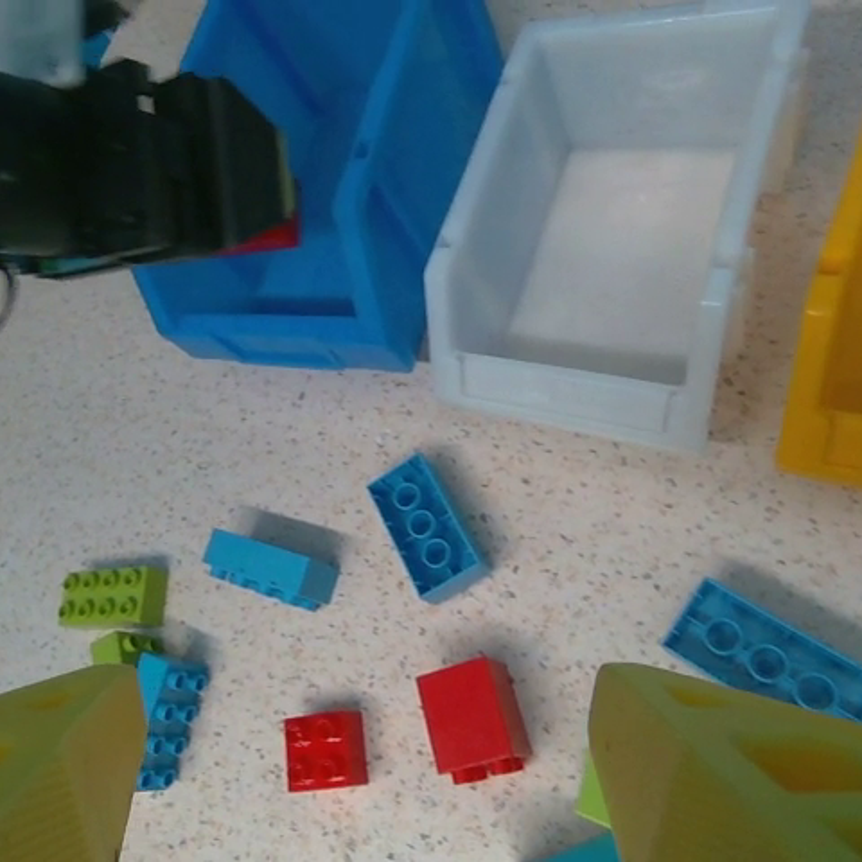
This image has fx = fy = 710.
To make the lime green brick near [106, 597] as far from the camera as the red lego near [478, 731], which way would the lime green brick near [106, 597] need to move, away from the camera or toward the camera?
Toward the camera
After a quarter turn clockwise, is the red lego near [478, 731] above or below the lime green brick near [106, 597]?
Below
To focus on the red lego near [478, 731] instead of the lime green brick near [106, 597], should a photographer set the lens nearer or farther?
Nearer
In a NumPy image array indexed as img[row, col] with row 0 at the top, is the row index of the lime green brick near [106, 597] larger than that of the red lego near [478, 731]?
No
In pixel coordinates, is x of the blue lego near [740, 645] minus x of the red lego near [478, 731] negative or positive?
Positive
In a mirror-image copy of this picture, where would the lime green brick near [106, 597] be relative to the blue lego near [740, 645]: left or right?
Right
